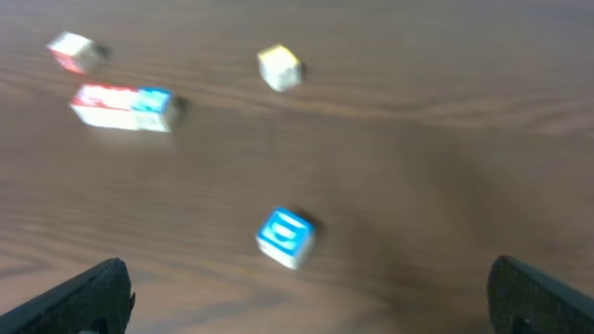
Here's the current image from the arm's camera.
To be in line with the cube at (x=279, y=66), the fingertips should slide 1 inch left.
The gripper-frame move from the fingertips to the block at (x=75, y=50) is 10 inches left, 0 inches up and 13 inches forward.
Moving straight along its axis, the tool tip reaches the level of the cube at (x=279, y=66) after 12 inches.
